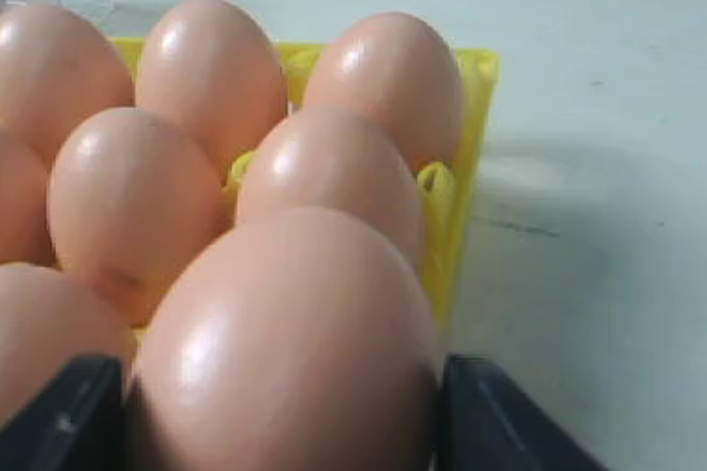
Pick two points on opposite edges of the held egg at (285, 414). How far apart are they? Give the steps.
Actual size ≈ 3.7 cm
Edges: (134, 409), (431, 419)
Size in the image = √((431 - 134)² + (419 - 409)²) = 297 px
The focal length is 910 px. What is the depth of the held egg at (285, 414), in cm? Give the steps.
Depth = focal length · actual size / size in the image = 910 · 3.7 / 297 = 11.3 cm
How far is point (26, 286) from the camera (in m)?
0.18
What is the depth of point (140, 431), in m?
0.11
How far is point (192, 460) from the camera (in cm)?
10.6
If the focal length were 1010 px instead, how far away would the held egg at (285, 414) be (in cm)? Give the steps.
Depth = focal length · actual size / size in the image = 1010 · 3.7 / 297 = 12.6 cm
